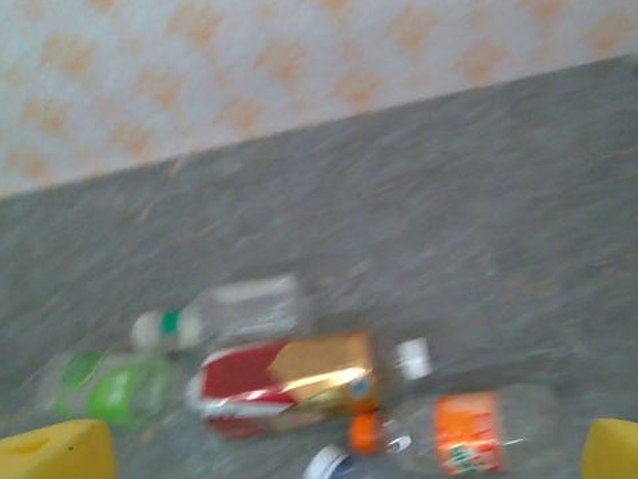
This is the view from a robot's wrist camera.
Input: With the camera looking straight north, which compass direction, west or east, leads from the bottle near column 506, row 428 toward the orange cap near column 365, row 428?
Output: west
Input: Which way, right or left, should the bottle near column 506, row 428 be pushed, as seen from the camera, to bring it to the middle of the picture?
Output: left
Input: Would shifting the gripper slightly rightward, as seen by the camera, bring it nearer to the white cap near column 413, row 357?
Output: yes
